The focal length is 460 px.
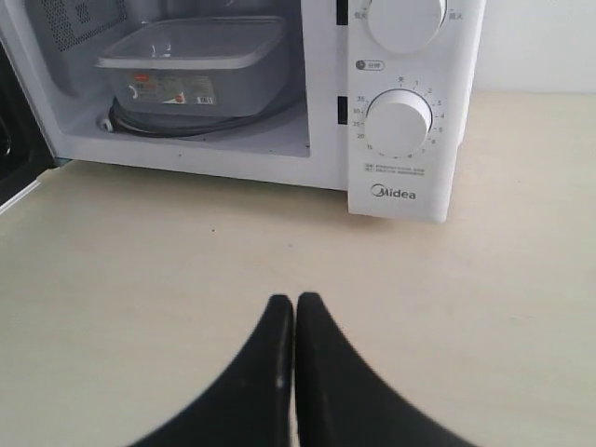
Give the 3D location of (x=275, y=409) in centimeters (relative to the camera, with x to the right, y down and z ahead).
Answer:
(-0.3, 3.0, 6.8)

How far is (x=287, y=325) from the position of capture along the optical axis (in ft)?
0.318

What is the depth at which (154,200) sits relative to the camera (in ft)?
1.531

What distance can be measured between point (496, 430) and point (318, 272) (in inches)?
6.30

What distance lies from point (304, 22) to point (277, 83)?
13.3 centimetres

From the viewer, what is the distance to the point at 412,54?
0.295 meters

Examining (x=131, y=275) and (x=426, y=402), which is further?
(x=131, y=275)

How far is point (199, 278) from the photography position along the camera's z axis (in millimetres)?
370

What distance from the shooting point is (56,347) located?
0.327m

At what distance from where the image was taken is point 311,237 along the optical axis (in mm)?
398

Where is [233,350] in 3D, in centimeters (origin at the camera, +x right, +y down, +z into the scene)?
(-4.2, 9.9, 31.1)

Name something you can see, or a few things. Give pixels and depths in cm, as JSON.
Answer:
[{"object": "desk", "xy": [141, 262], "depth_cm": 39.3}]

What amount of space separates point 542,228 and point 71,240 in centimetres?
41.3

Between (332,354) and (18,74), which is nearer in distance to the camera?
(332,354)

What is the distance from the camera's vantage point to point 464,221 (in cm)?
40.0

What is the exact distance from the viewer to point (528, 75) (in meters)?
0.584

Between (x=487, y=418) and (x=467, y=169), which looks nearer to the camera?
(x=487, y=418)

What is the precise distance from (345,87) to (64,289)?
0.905 ft
